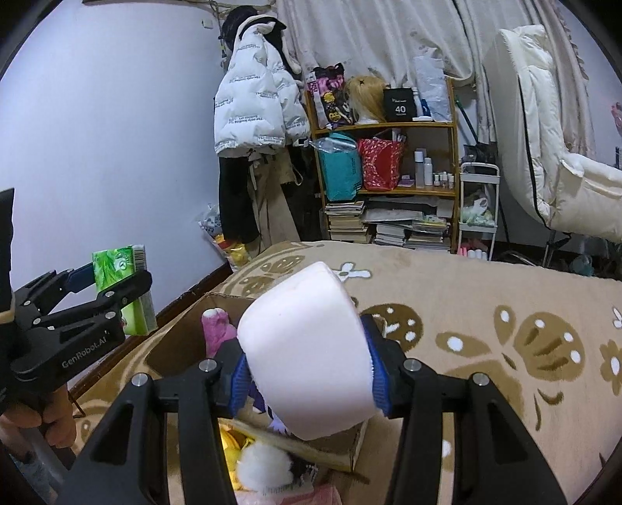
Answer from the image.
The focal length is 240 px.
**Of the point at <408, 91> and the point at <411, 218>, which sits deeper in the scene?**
the point at <411, 218>

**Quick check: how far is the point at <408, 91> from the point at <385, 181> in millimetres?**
461 millimeters

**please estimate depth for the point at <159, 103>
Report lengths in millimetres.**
863 millimeters

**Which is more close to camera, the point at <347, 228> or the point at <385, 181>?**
the point at <385, 181>

